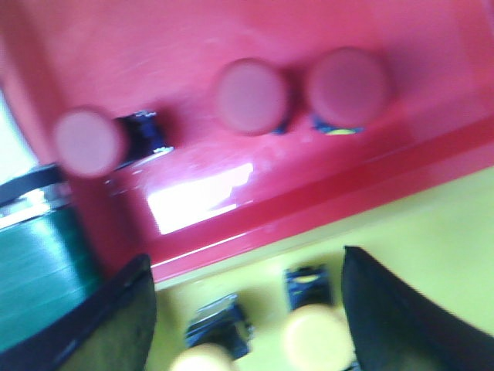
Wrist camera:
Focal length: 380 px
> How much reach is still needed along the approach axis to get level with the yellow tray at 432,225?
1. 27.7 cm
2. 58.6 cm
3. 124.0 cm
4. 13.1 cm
4
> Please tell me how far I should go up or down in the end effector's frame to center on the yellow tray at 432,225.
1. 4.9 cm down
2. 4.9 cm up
1
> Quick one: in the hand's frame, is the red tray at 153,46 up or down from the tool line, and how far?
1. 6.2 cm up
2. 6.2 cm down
1
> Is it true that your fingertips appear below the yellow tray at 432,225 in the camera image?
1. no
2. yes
2
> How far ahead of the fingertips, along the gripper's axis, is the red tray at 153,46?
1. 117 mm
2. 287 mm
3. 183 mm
3
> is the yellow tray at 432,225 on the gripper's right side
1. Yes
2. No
1
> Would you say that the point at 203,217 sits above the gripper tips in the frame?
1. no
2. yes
2
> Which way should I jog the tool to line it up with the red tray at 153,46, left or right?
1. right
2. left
2
